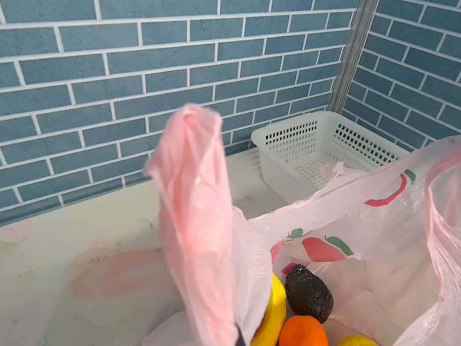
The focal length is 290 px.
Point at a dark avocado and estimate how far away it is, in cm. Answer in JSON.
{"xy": [308, 293], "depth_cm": 36.9}
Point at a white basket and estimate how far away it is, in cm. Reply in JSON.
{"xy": [311, 140], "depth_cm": 73.9}
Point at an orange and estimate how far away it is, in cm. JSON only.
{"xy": [303, 338], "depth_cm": 32.8}
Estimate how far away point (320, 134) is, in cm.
74.7
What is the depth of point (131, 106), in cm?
56.9
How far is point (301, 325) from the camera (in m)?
0.337
